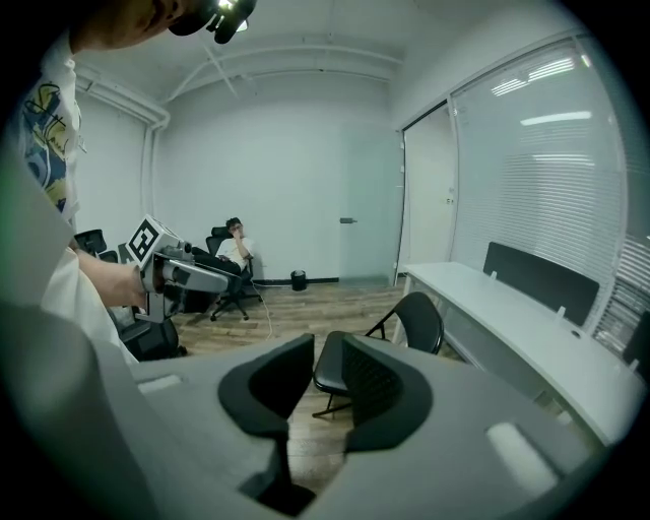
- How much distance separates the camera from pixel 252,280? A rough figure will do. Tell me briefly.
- 2.3 m.
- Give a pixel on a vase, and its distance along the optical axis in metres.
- No vase in view, so I can't say.
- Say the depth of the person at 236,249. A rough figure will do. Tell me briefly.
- Roughly 1.7 m.
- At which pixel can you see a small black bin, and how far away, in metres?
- 297,279, 2.2 m
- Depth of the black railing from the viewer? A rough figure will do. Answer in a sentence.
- I don't see any black railing in this image.
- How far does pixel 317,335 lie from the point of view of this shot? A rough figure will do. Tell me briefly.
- 1.4 m, roughly.
